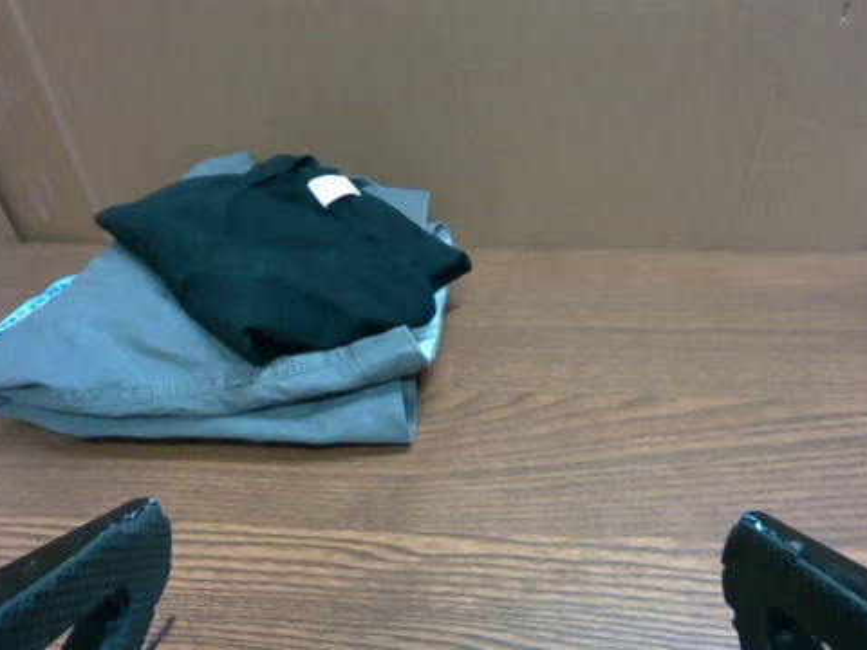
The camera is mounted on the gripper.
Are my finger tips less than 21 centimeters off from the dark garment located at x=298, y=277?

nope

